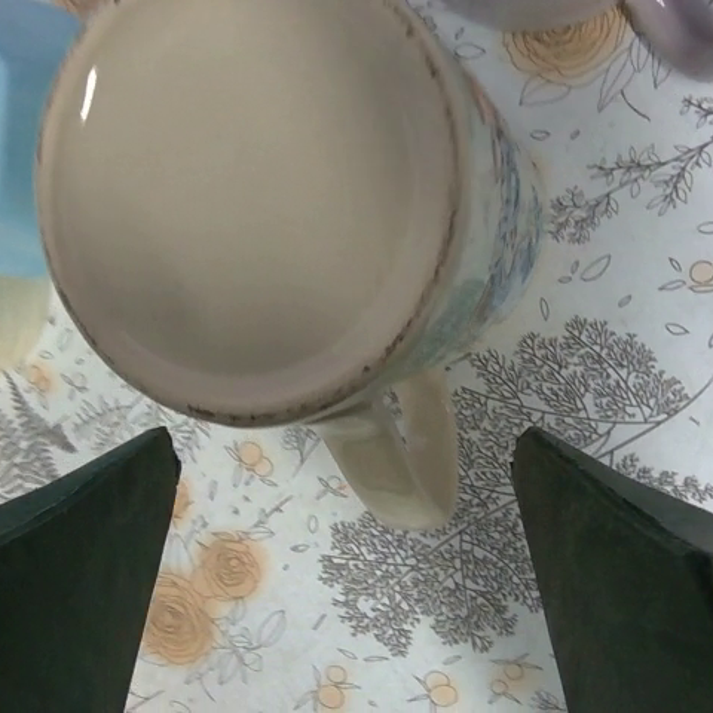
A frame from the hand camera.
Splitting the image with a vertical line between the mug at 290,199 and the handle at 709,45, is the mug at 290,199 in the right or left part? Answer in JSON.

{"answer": "left"}

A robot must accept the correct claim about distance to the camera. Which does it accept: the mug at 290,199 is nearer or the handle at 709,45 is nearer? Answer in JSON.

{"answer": "the mug is nearer"}

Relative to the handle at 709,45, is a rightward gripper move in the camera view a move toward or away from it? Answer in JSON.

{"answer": "toward"}

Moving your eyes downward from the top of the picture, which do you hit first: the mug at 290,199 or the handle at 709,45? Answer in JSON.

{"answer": "the handle"}

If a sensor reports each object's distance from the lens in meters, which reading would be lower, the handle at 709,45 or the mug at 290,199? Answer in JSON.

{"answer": "the mug"}

